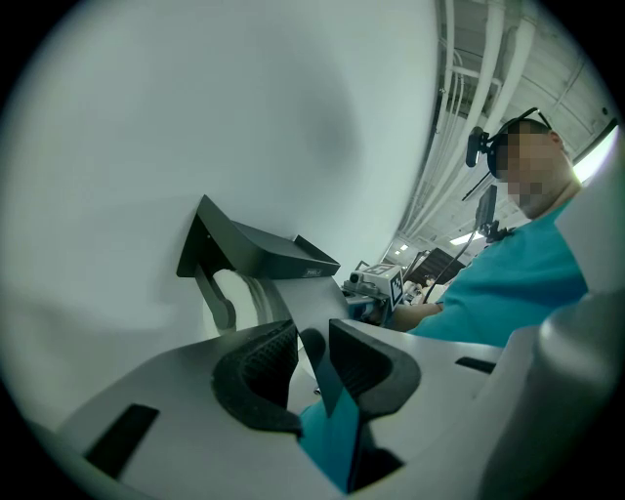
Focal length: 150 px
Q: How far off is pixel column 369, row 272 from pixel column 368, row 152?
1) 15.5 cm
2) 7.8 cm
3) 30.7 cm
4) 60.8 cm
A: 3)
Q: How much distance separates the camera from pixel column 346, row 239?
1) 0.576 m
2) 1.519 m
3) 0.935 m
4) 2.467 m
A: 1)
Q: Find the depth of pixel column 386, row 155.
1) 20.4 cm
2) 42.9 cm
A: 2)
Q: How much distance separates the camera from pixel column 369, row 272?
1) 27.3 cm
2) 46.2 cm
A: 1)
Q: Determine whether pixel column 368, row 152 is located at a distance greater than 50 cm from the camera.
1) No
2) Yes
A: 1)
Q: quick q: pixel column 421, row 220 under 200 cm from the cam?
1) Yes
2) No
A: 2)
